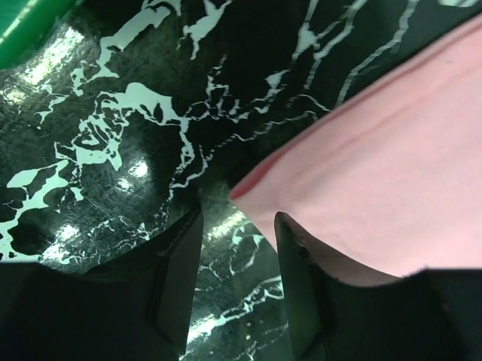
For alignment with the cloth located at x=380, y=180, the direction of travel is right.
